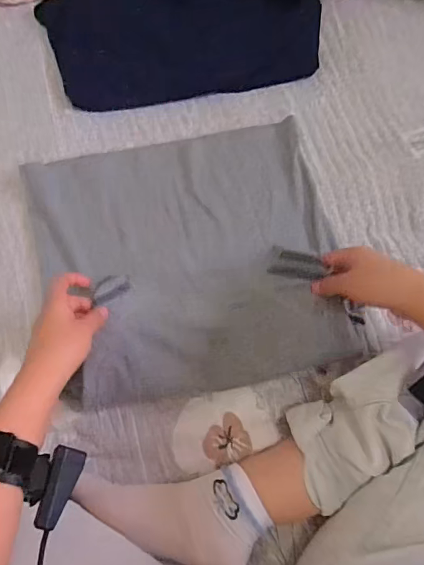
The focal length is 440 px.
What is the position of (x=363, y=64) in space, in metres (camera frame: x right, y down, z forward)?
(0.213, -0.308, 0.682)

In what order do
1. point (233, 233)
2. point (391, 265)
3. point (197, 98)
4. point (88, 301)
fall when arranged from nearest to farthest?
1. point (391, 265)
2. point (88, 301)
3. point (233, 233)
4. point (197, 98)

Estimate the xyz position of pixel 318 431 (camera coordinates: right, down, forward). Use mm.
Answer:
(115, 164, 479)

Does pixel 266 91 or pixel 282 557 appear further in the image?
pixel 266 91

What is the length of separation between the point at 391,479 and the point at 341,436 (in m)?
0.059

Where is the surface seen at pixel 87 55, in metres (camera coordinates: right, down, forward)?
(-0.174, -0.311, 0.624)

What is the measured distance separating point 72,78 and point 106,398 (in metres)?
0.445

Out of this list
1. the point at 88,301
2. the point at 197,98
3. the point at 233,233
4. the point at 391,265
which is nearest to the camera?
the point at 391,265

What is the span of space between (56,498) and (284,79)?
607mm

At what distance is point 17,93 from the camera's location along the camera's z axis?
2.046 feet

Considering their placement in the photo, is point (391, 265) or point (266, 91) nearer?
point (391, 265)

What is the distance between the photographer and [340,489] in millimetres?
466

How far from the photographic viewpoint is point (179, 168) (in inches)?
24.08

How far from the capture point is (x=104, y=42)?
0.624 m

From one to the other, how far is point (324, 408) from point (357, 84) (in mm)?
462

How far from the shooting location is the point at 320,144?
64.2cm

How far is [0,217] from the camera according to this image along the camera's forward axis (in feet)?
1.858

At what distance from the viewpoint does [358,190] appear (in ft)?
2.039

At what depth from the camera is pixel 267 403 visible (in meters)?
0.545

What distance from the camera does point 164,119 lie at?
0.640m

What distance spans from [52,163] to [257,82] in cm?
31.0

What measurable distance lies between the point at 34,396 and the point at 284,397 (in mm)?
311
